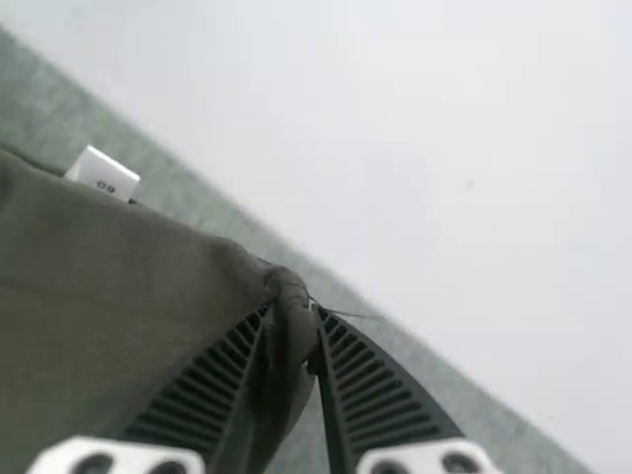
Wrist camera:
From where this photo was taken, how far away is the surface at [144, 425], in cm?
approx. 7.9 centimeters
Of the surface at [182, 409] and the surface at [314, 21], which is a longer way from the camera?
the surface at [314, 21]
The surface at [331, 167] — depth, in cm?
approx. 33.8 centimeters
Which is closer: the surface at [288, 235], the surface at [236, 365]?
the surface at [236, 365]
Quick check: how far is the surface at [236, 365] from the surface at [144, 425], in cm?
approx. 2.6 centimeters
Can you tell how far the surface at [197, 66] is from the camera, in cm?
approx. 32.0 centimeters
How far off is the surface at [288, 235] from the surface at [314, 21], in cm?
approx. 15.1 centimeters
